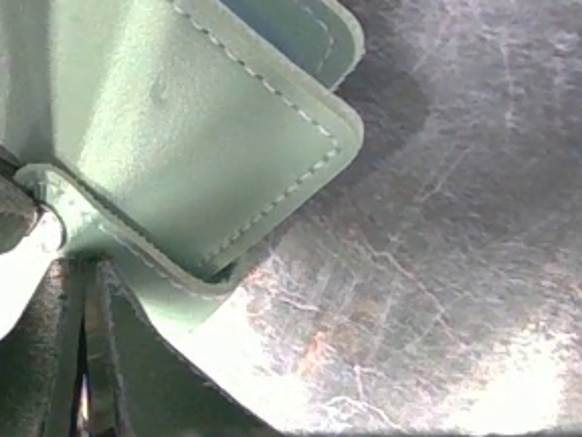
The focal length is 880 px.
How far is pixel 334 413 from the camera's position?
158 mm

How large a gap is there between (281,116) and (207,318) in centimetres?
5.7

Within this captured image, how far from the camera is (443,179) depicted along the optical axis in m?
0.128

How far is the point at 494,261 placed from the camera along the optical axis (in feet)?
0.428

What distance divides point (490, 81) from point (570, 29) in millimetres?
11

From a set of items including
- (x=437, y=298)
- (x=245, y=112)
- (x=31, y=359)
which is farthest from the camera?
(x=437, y=298)

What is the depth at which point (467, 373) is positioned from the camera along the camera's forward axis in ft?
0.467

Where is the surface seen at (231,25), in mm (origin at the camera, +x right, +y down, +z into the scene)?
(-8, -24, 111)

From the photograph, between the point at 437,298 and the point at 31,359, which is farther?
the point at 437,298

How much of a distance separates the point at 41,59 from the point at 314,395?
7.6 centimetres

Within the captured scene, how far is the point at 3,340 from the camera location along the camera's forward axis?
0.099 metres

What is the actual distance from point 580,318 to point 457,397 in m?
0.025

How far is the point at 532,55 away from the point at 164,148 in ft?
0.161

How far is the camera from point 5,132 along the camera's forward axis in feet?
0.445

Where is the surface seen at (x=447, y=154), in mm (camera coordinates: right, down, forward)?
(20, -9, 125)

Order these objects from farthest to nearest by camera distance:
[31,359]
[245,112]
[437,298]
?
[437,298] → [245,112] → [31,359]

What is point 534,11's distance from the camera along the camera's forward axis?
11.1 cm

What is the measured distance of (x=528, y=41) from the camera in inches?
4.47

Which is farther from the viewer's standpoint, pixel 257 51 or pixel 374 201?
pixel 374 201

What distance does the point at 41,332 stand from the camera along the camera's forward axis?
0.337 feet

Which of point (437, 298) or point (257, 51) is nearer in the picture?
point (257, 51)

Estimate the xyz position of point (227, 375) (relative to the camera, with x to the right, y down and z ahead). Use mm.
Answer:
(-12, 29, 166)

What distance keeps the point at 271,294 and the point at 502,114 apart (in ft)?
0.167
